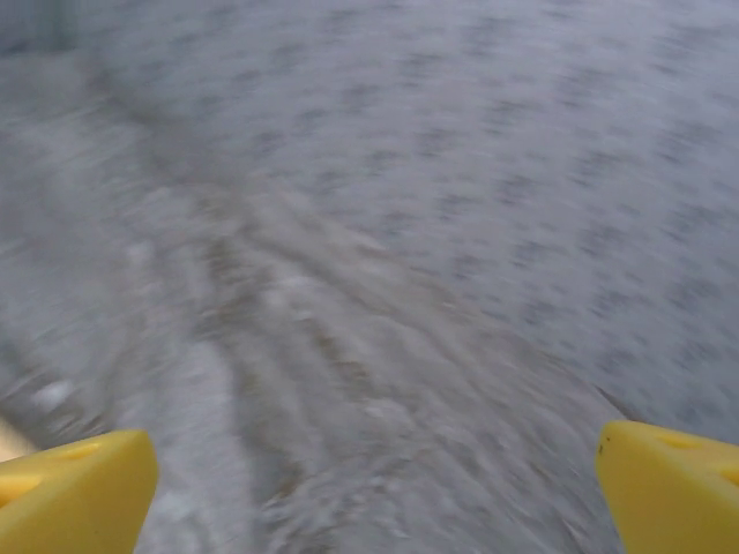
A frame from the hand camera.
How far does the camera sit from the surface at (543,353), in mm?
That's 600 mm.
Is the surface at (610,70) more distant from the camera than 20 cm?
Yes.
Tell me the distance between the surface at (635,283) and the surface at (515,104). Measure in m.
approx 0.253 m
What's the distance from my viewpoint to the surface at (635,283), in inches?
It's 20.9 in away.
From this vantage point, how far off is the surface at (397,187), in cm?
Around 61.4 cm.
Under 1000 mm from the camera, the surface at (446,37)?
Yes.
